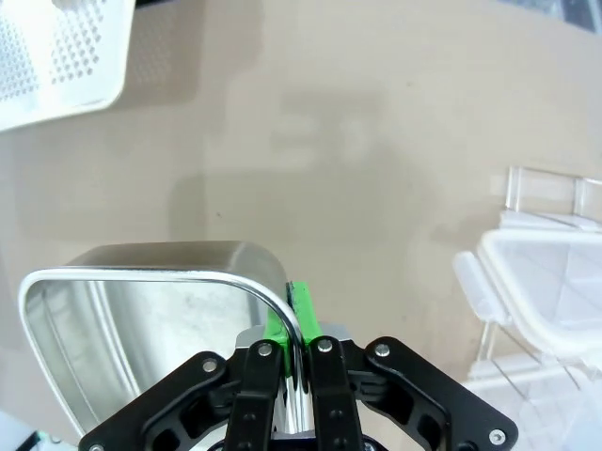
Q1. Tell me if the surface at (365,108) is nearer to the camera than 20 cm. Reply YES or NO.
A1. NO

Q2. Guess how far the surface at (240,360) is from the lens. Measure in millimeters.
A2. About 106 mm

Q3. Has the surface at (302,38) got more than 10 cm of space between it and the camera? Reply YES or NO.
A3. YES

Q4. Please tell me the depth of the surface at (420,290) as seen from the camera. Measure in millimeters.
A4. About 301 mm

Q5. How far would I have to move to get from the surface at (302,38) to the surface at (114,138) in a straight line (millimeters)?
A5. About 197 mm

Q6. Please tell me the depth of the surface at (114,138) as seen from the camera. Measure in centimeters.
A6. About 28.8 cm

